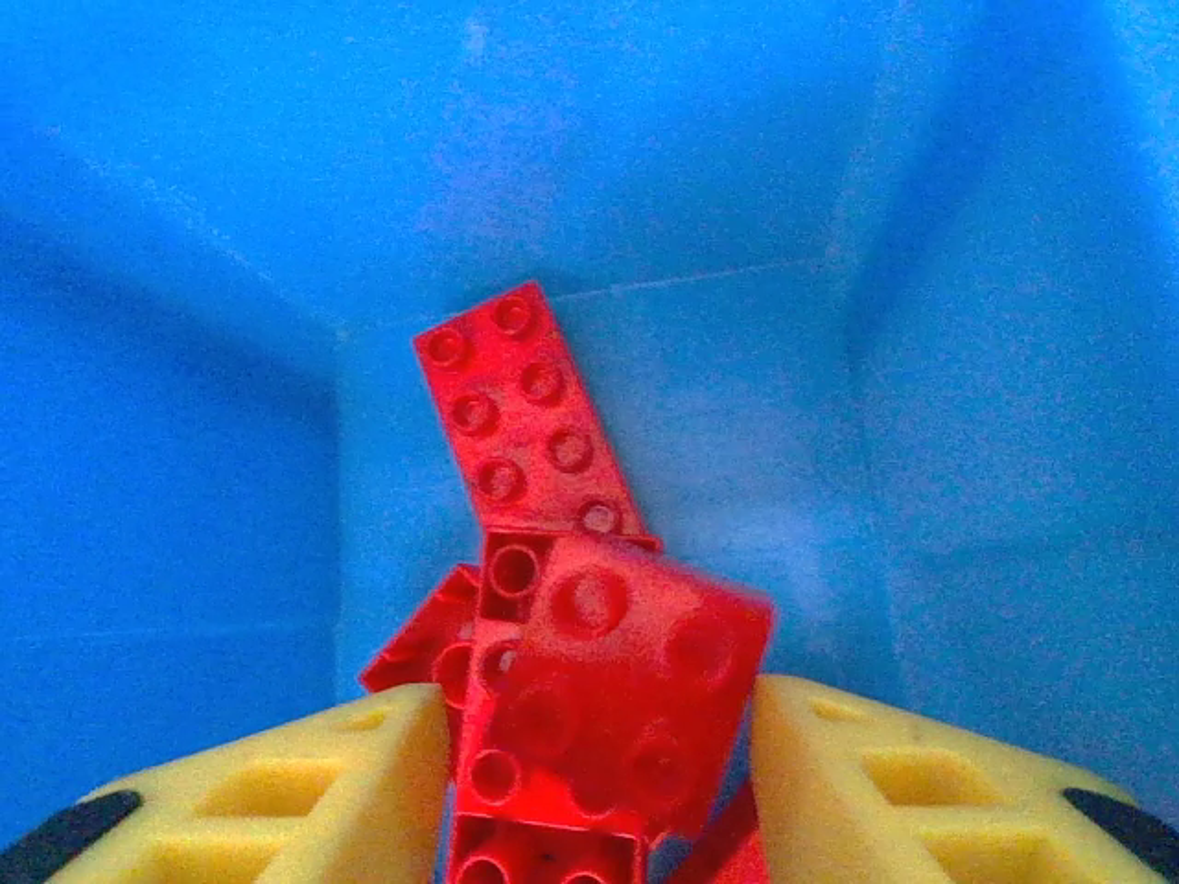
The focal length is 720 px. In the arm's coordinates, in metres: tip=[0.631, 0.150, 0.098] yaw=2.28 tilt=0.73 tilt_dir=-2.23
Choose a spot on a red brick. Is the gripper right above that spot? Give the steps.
Red brick: pixel (627, 684)
Spot straight below the gripper: (600, 715)
Error right in the picture ≈ 0.005 m
Error up in the picture ≈ 0.005 m
Picture right, in the arm's axes = (cos(yaw), sin(yaw)) = (cos(2.28), sin(2.28)) = (-0.651, 0.759)
Picture up, in the arm's axes = (-sin(yaw), cos(yaw)) = (-0.759, -0.651)
Move = error right · picture right + error up · picture up = 0.005 · (-0.651, 0.759) + 0.005 · (-0.759, -0.651) = (-0.007, 0.001) m
Target = tip + move = (0.631, 0.150) + (-0.007, 0.001) = (0.624, 0.151) m
Length of the move = √((-0.007)² + 0.001²) = 0.007 m
Lined up (within 0.02 m)? 0.007 < 0.02, so yes
